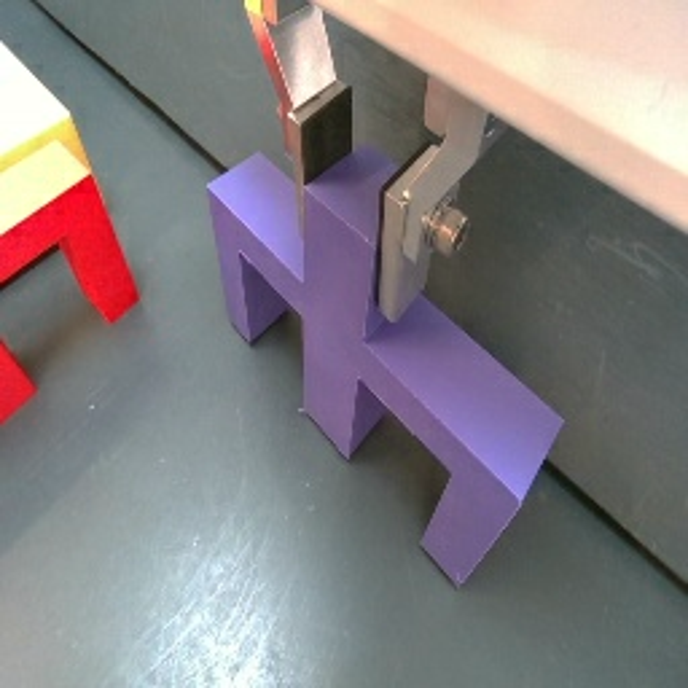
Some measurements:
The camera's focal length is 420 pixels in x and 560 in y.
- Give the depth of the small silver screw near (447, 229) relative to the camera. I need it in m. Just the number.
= 0.109
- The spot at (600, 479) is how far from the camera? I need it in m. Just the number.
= 0.189
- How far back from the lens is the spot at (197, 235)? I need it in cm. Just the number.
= 27.1
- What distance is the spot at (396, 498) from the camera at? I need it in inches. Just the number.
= 7.8
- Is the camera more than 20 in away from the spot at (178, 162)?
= No.
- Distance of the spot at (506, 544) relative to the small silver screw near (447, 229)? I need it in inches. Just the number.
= 5.1
